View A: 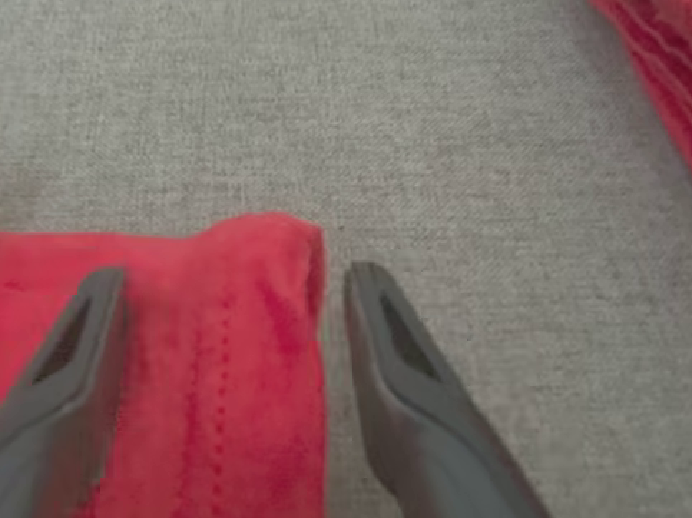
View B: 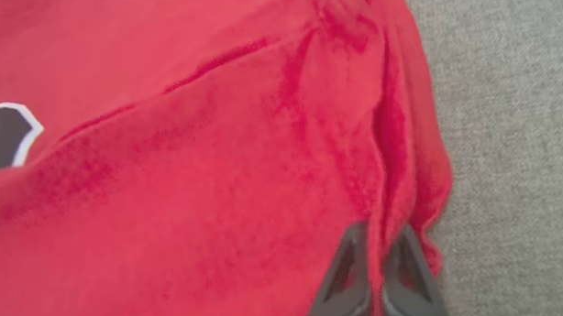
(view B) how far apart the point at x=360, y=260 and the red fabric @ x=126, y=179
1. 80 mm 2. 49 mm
1

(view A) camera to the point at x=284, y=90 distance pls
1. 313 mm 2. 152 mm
2

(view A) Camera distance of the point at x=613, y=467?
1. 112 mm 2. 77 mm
1

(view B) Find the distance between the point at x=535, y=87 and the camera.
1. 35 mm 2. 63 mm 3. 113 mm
3

